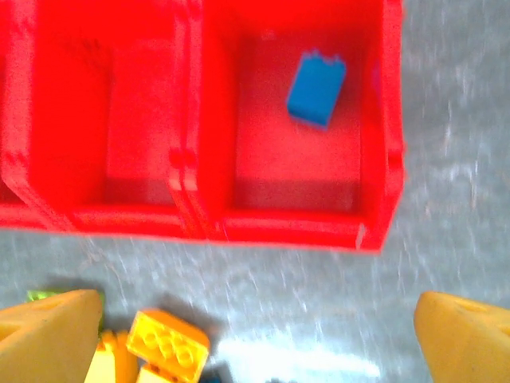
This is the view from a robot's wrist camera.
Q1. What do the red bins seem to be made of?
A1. The red bins seem to be made of plastic.

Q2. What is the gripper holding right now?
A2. Nothing

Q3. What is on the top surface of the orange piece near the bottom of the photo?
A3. Rows of round studs

Q4. How far left or right of the fingertips is the orange brick @ [168, 344]? I need it in cm. Answer in a sentence.
A4. The TCP must translate sideways to align with the orange brick @ [168, 344], by 7.2 cm to the left.

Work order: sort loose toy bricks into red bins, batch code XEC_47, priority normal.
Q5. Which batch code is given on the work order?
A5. The batch code is XEC_47.

Q6. Would you say the single blue brick @ [316, 89] is left or right of the gripper? Answer in a sentence.
A6. Relative to my fingers, the single blue brick @ [316, 89] is on my right.

